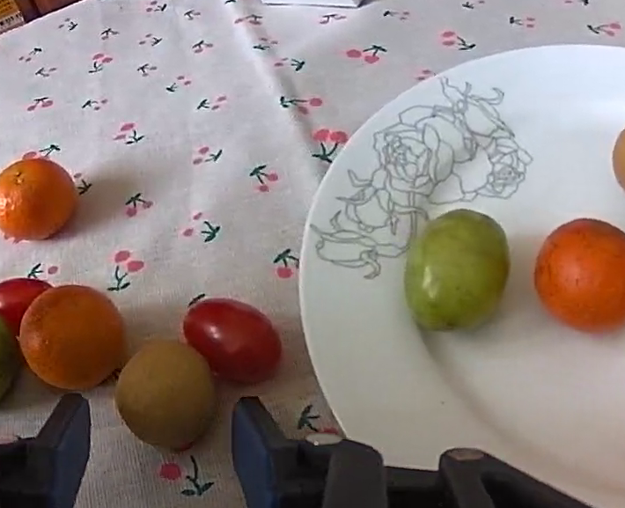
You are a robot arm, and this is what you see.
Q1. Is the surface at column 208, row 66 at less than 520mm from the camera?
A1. yes

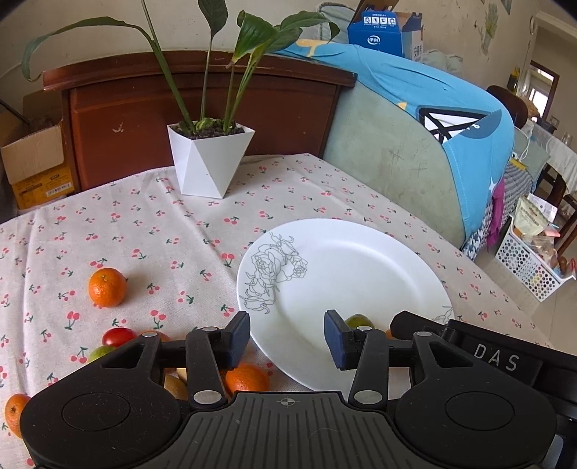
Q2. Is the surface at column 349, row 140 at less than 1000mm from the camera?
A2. yes

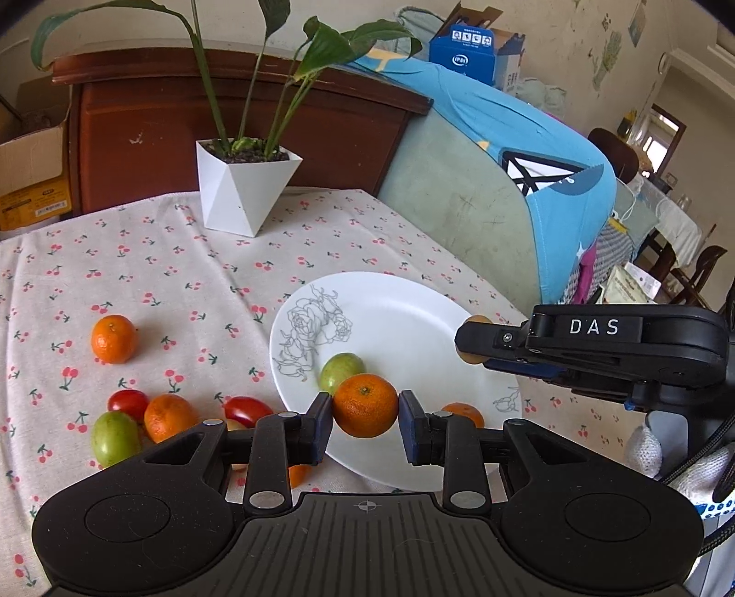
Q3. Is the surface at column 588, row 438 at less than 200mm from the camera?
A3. no

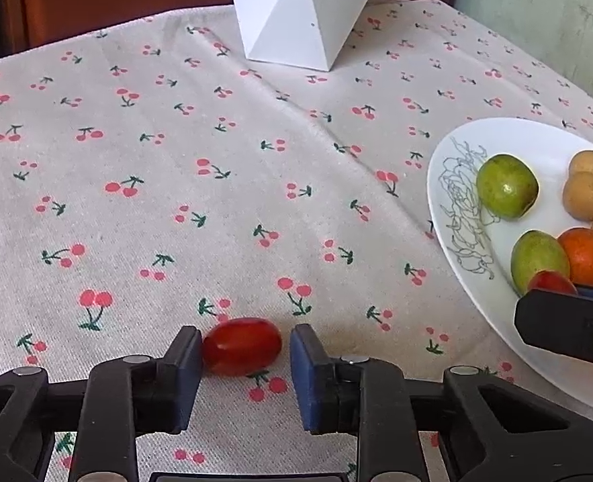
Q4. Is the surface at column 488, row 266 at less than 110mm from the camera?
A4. no

